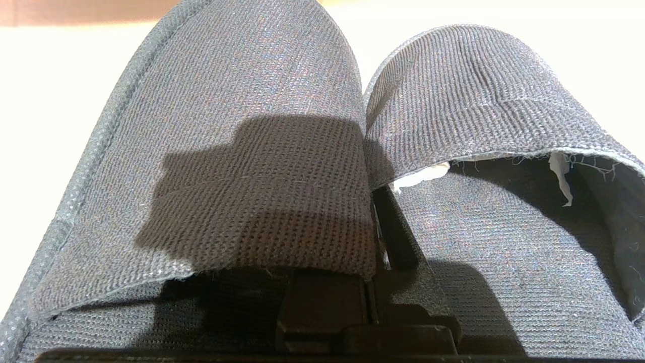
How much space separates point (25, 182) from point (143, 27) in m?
0.36

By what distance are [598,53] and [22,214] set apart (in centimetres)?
105.1

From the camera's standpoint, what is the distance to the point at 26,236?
605 millimetres

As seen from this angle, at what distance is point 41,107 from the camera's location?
598 millimetres

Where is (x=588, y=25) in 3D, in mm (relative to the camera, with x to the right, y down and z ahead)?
(432, -257, 539)

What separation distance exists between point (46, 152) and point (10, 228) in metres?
0.16

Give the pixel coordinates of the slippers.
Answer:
(242, 152)

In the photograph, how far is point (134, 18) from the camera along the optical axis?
1.910ft

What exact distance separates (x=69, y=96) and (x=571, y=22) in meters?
0.88

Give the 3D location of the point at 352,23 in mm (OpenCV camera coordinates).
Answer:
(47, -270, 561)

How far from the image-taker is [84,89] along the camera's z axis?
59.2cm

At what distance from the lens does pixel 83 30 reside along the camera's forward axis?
1.933ft

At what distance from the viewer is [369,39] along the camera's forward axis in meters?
0.56

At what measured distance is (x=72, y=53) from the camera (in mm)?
591

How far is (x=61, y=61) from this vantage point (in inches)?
23.36
